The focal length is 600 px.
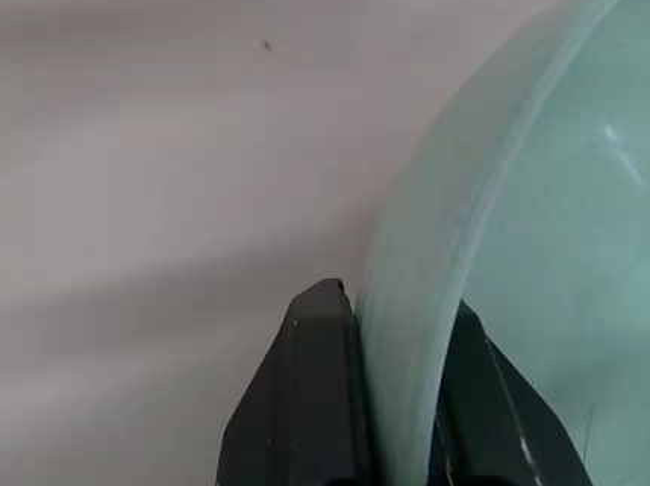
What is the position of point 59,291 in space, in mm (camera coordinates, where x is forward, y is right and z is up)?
(112, -50, -9)

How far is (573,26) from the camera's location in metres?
0.060

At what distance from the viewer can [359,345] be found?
7.4cm

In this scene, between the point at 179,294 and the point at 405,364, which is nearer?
the point at 405,364

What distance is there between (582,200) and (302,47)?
0.221ft

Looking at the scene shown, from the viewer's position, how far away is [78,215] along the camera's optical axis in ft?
0.372

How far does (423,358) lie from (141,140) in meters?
0.080

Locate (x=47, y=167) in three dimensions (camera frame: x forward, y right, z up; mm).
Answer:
(111, -53, 15)

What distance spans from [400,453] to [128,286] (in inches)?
2.81

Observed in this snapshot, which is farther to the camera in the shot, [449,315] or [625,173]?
[625,173]

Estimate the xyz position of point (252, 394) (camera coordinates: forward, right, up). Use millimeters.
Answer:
(68, -8, -17)

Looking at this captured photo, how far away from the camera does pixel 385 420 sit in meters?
0.066

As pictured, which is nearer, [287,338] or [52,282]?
[287,338]

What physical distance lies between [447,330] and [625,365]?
8.5 cm

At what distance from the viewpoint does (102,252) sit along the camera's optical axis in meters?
0.115

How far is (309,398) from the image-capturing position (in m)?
0.064

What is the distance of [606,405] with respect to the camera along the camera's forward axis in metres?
0.127

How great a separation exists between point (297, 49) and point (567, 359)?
0.087 m

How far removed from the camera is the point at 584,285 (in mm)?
122

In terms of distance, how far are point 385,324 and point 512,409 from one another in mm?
16

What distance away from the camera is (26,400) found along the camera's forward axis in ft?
0.354
